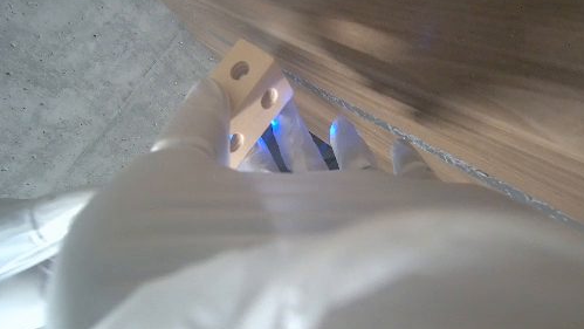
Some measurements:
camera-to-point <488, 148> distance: 16 centimeters
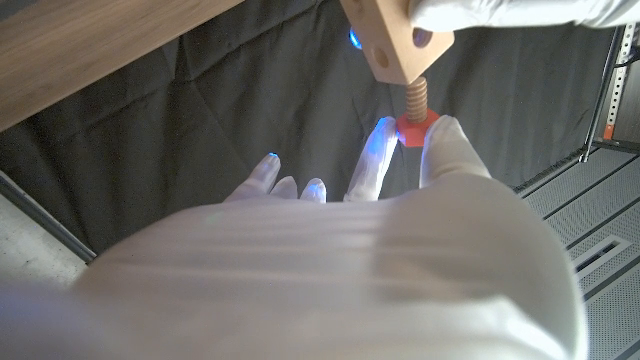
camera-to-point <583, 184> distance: 141 centimeters
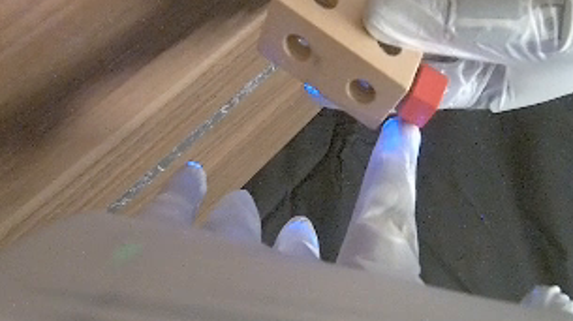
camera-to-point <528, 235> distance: 63 centimeters
